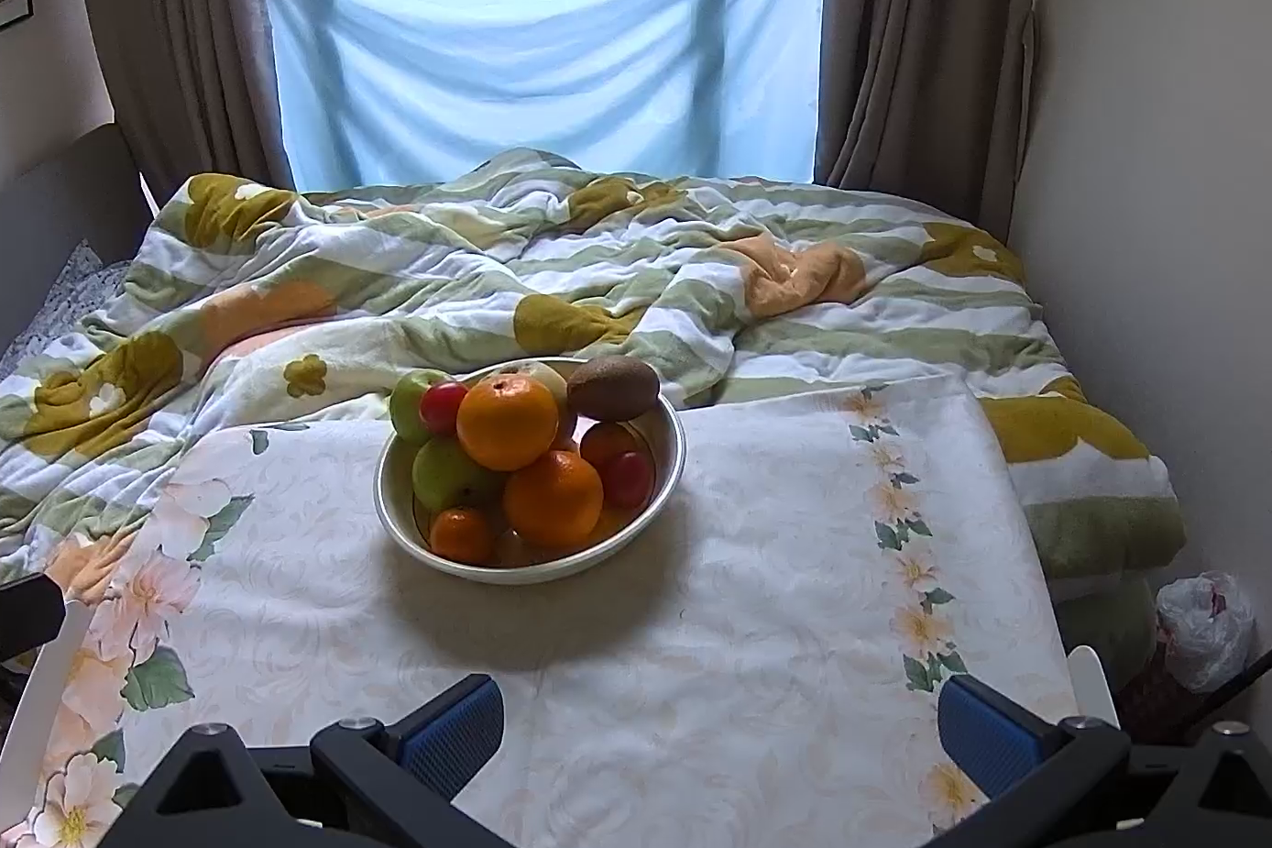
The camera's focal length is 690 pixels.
[request] what's the camera-frame offset from the top orange seen at (507, 422) to the kiwi seen at (612, 388) (left/right, up/down, forward/back)? Give it in m. Use signs: + is left and down and forward.
[reply] [-0.047, -0.027, 0.055]
[request] Is the kiwi too wide to fit between gripper fingers that open to 0.02m?
[reply] yes
[request] the spot where the kiwi seen at (612, 388) is: what camera-relative move (left/right, up/down, forward/back) gets the bowl seen at (530, 470) there? Give it in m. Positive means left and down and forward.
[reply] [-0.039, -0.051, 0.035]
